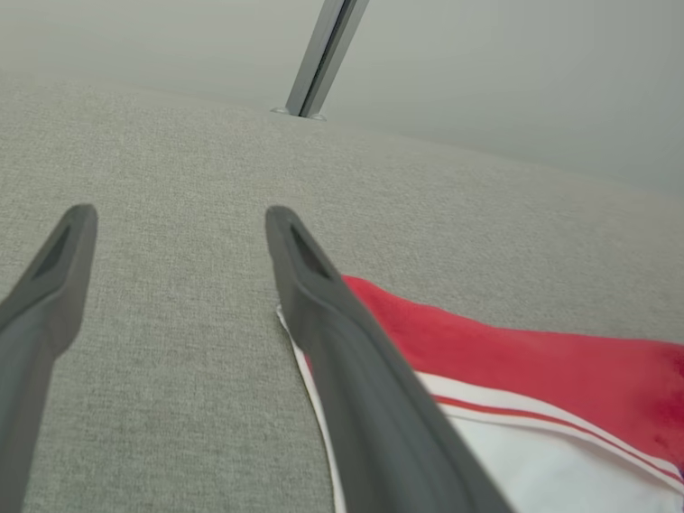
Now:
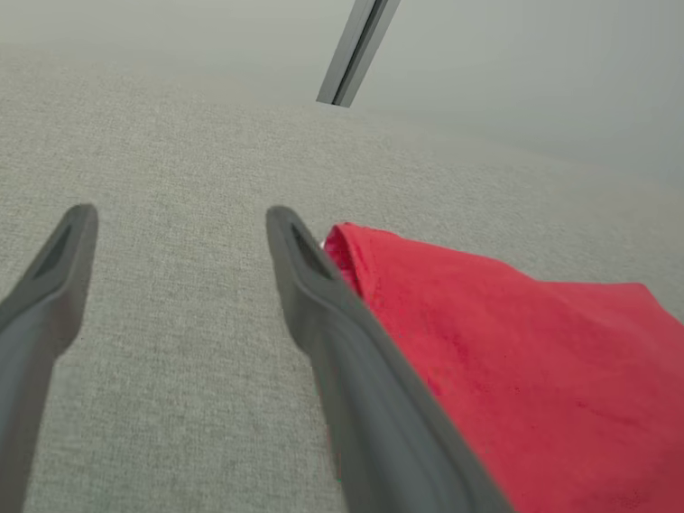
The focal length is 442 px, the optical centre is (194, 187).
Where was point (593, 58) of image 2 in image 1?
[555, 57]
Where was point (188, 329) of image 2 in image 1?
[155, 400]
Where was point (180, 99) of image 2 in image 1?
[145, 126]
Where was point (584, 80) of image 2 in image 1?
[547, 79]
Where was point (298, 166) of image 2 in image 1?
[267, 198]
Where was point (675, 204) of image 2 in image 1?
[636, 210]
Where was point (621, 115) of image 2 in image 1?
[582, 111]
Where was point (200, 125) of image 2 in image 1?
[167, 156]
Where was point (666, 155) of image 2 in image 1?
[626, 148]
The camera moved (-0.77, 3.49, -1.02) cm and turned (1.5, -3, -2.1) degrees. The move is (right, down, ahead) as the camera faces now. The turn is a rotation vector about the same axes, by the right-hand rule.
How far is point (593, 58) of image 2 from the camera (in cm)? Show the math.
Match in image 1: (555, 57)
Lens distortion: too large to triangulate
Estimated depth ≈ 68.8 cm
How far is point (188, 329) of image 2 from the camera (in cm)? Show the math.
Match in image 1: (155, 400)
Lens distortion: small
Without the rotation = (155, 400) rotated by (-1.5, 3, 2.1) degrees = (170, 412)
Parallax in y = 412 - 329 = 83 px
Pixels from centre = 412 - 187 = 225 px
Depth = (focal length × move down - pixels from centre × move ahead) / parallax = (442 × 3.49 - 225 × (-1.02)) / 83 = (1542.58 - (-229.5)) / 83 = 1772.08 / 83 = 21.4 cm
